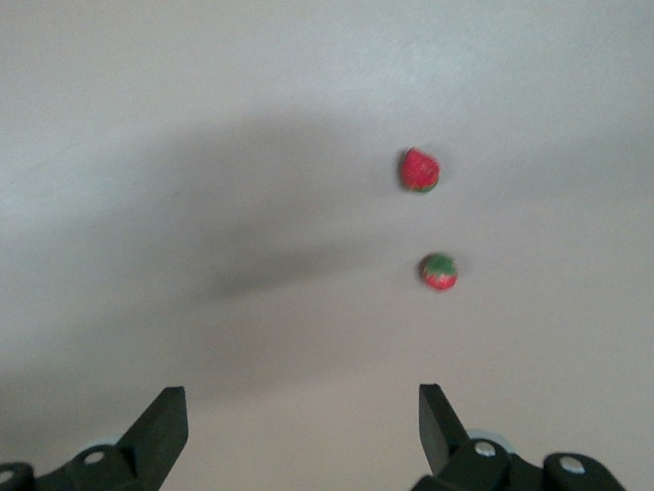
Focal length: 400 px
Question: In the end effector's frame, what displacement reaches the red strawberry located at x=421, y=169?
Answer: 0.090 meters right; 0.105 meters up; 0.181 meters forward

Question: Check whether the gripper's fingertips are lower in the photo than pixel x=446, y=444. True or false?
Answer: False

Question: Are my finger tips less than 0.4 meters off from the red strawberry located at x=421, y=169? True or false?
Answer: True

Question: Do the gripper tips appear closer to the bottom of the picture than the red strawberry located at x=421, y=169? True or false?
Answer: True

